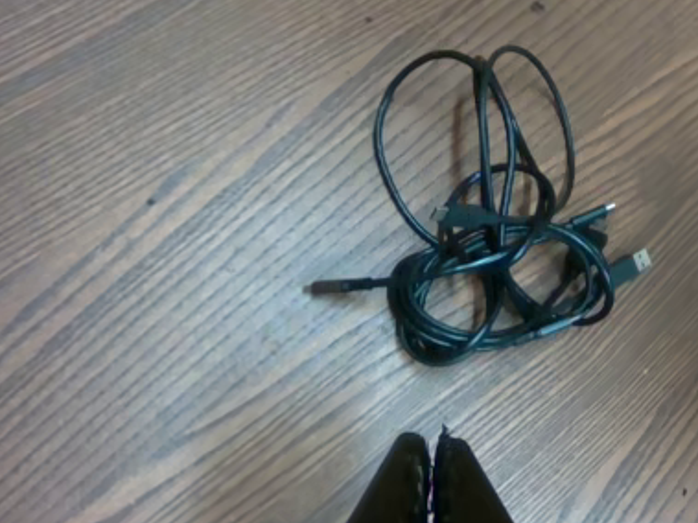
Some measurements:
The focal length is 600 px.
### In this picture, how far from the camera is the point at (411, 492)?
about 0.074 m

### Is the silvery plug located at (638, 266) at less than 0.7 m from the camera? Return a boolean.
true

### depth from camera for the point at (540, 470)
about 0.329 m

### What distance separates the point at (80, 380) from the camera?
about 0.327 m

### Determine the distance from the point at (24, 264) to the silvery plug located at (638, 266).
about 0.346 m

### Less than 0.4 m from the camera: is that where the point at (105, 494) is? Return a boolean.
true

